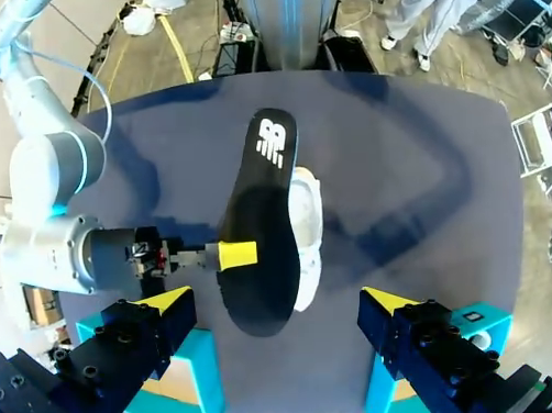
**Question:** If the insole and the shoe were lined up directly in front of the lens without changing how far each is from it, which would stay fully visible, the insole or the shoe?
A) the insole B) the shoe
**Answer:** A

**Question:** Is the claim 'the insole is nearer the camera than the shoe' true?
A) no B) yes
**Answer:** B

